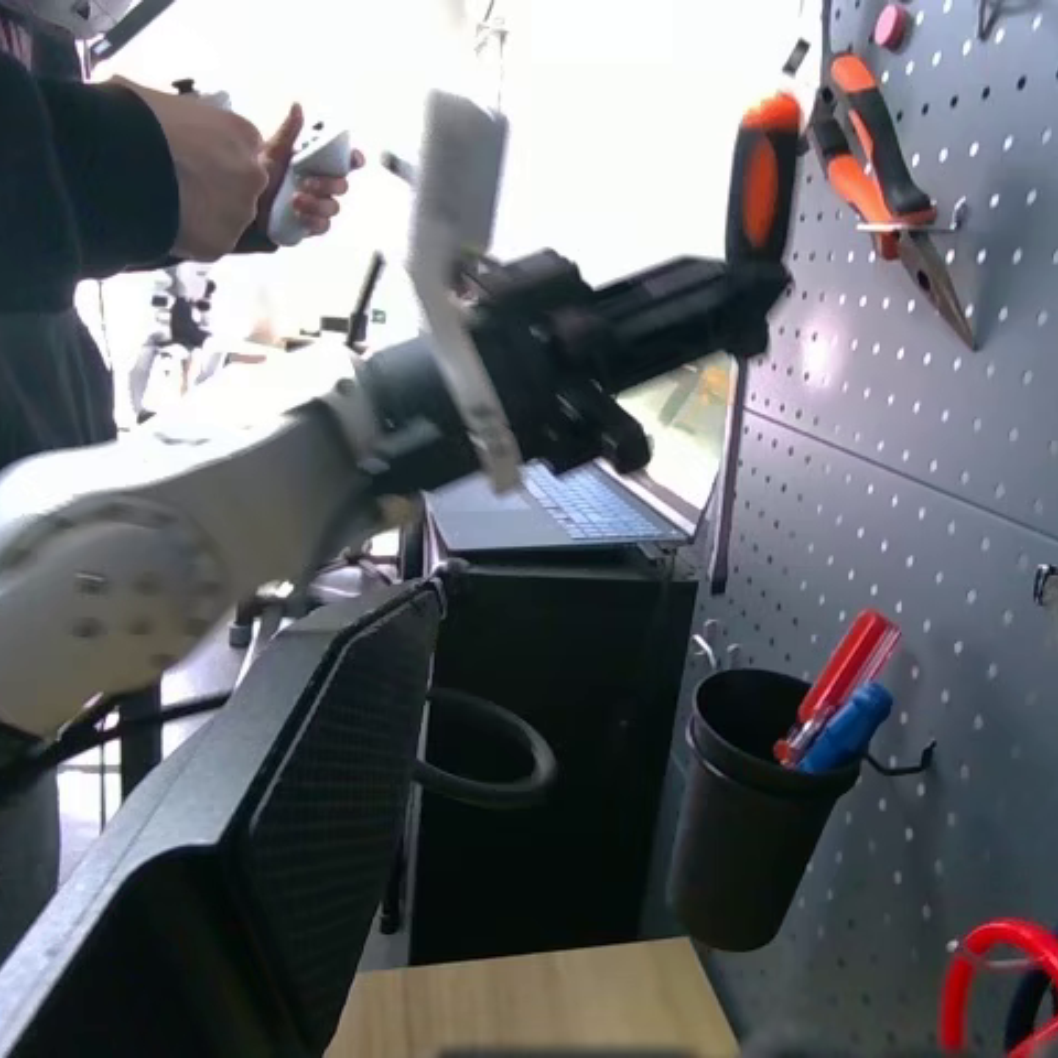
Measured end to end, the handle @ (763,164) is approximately 47 mm.
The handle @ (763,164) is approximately 20 mm in width.
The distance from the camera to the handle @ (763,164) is 264 mm.
